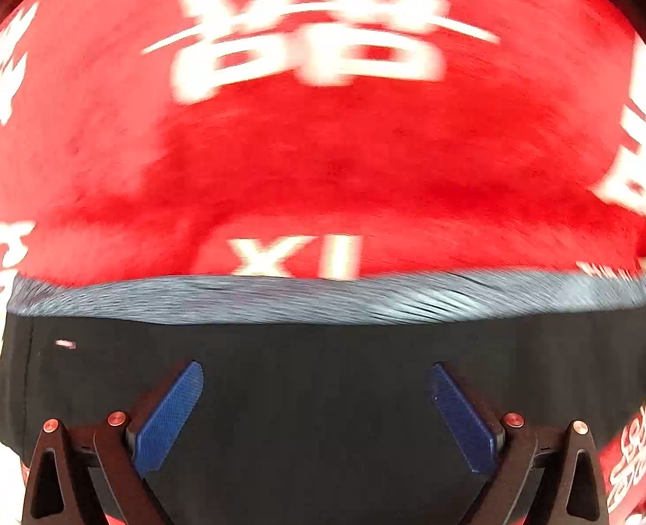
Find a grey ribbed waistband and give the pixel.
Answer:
[311, 299]

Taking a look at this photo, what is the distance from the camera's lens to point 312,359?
0.178 meters

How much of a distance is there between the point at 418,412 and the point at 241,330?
0.140m

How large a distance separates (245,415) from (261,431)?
0.62 inches

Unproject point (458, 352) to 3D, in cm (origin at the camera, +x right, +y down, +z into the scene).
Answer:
(10.3, 6.5, 17.8)

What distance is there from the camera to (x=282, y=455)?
0.476ft

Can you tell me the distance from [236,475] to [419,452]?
12.7 cm

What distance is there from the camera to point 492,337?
0.603 feet

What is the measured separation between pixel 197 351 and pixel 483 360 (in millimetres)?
221

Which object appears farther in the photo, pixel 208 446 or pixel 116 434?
pixel 208 446

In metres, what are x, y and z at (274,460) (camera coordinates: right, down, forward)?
(-0.031, 0.131, 0.143)

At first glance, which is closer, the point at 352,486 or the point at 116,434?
the point at 116,434

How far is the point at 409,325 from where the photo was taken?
0.616 ft

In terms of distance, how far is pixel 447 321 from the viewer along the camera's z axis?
19.1 centimetres

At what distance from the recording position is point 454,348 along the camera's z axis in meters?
0.179

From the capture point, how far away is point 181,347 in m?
0.184

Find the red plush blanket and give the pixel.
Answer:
(311, 167)

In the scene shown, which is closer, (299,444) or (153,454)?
(153,454)

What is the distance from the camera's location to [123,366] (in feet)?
0.572
